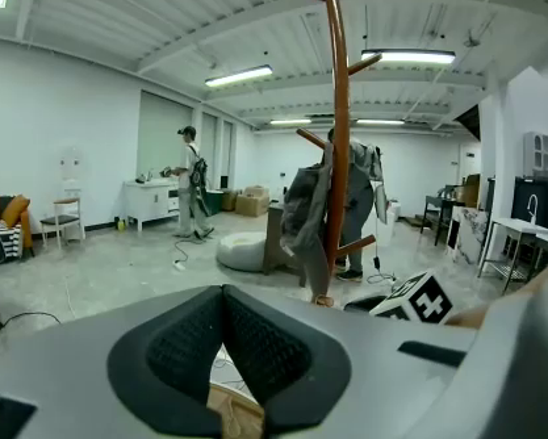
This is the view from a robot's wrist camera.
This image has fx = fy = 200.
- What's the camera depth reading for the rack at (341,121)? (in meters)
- About 0.42m.
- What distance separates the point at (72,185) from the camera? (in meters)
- 2.13m, roughly.
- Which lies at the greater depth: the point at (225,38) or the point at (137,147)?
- My answer is the point at (137,147).
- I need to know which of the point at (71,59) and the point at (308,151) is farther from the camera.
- The point at (308,151) is more distant.
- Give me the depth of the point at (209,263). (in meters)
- Maybe 2.57m.
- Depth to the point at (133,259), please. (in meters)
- It's roughly 2.22m from the lens.
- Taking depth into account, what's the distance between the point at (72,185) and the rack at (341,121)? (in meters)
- Roughly 3.73m in a straight line.
